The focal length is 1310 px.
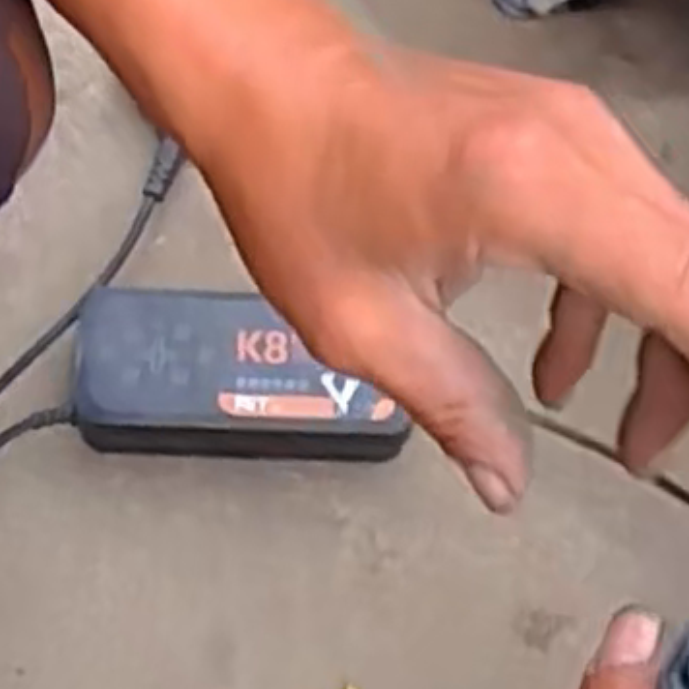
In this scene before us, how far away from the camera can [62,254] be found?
0.732m

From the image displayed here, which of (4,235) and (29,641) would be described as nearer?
(29,641)

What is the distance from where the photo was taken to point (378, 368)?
11.97 inches

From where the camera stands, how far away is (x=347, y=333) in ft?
0.981

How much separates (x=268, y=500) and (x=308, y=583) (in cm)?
4.9

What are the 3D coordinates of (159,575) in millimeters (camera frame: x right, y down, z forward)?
(-96, 121, 674)

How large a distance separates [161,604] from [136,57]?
41.4 cm

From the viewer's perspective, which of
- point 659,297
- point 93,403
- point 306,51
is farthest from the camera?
point 93,403

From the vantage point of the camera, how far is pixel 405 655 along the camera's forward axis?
26.48 inches

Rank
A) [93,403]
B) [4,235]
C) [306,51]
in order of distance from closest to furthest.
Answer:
[306,51]
[93,403]
[4,235]

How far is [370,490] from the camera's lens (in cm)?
70.3

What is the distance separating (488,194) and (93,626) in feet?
1.512

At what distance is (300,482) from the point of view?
70.0cm

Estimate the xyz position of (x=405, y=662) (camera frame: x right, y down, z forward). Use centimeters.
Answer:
(3.1, 16.3, 67.1)

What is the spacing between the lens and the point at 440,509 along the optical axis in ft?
2.306

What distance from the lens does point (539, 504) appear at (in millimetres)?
699

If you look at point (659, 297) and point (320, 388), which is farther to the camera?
point (320, 388)

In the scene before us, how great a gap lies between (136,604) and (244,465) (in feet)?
0.307

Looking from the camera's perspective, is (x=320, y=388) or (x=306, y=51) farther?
(x=320, y=388)

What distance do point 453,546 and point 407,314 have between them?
41.5cm

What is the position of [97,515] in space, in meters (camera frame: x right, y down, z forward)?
(-0.130, 0.090, 0.678)

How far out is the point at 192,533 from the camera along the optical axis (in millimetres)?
682
